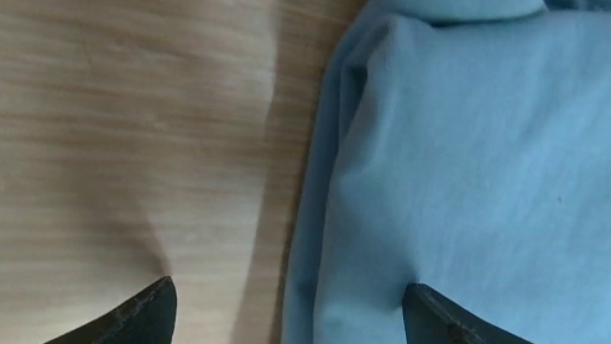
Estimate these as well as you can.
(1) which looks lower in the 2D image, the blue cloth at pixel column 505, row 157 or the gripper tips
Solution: the gripper tips
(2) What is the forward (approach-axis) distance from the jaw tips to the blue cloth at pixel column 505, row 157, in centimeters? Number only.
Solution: 3.9
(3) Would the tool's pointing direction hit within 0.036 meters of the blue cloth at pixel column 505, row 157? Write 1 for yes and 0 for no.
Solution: 0
